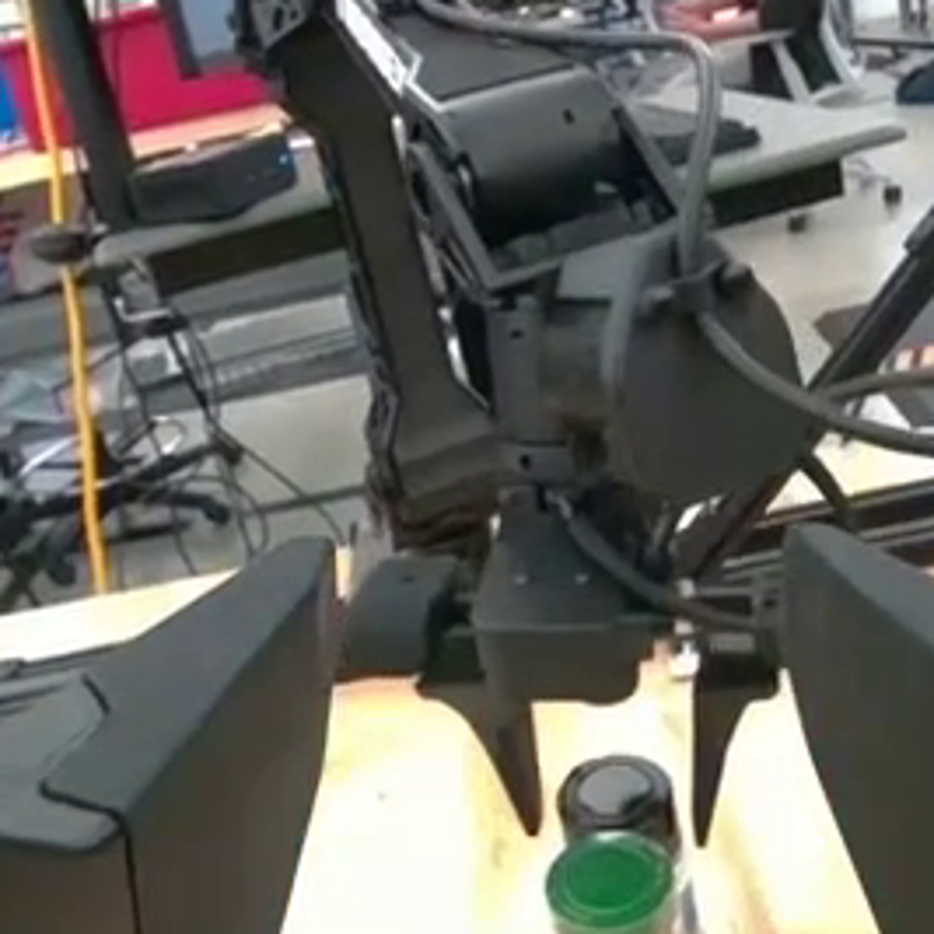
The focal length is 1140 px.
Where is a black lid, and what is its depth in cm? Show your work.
Location: (613, 799)
Edges: (558, 794), (673, 802)
Size in pixels = √((673 - 558)² + (802 - 794)²) = 115 px
Actual size ≈ 4.3 cm
Depth = focal length · actual size / size in pixels = 1140 · 4.3 / 115 = 42.6 cm
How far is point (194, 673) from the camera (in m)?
0.073
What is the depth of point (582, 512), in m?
0.379
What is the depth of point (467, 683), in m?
0.409
